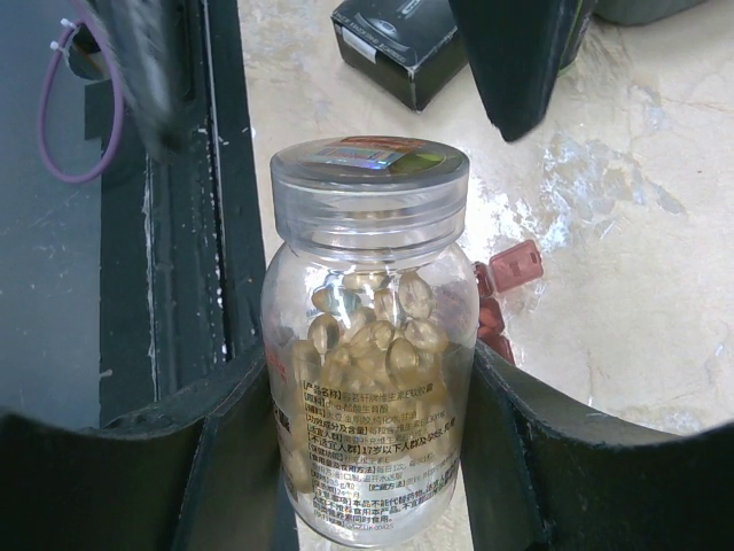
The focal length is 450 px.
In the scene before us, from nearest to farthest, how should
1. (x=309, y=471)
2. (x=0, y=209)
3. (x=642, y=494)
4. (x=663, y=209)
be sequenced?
(x=642, y=494) → (x=309, y=471) → (x=663, y=209) → (x=0, y=209)

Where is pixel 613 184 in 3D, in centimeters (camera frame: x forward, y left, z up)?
(36.0, -19.1, 7.9)

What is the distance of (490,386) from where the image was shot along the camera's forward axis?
3.79 inches

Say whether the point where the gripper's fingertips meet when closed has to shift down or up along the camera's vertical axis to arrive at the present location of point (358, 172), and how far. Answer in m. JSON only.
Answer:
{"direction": "up", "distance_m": 0.040}

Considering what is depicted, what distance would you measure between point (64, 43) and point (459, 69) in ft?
1.376

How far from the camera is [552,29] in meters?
0.104

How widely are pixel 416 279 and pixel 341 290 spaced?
0.053 ft

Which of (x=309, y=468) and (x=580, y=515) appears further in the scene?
(x=309, y=468)

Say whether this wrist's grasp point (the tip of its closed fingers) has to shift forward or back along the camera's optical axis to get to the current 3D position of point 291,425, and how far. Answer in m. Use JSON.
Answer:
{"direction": "back", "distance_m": 0.043}

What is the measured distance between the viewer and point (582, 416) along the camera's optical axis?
7.8 cm

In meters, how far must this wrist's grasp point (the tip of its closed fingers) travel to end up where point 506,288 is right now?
0.200

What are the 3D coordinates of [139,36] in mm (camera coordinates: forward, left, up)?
(67, 36, 37)

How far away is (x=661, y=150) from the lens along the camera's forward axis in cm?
36.1

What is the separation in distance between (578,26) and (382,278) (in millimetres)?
349

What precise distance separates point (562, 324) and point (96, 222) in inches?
16.38

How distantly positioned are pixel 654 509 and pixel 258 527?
81 millimetres

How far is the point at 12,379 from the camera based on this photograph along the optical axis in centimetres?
38.5

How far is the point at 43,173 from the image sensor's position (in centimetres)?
43.9

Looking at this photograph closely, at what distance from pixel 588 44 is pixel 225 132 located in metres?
0.342

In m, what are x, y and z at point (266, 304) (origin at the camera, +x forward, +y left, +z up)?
(0.104, 0.025, -0.005)

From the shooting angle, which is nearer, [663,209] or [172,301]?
[663,209]

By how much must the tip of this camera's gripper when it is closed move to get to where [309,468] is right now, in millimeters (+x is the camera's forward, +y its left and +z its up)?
(-41, 15, -27)

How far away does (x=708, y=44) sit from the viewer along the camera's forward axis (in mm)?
380

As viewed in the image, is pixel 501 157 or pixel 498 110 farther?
pixel 501 157

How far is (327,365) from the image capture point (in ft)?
0.311

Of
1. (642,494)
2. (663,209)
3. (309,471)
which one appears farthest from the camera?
(663,209)

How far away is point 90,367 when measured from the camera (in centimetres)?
37.7
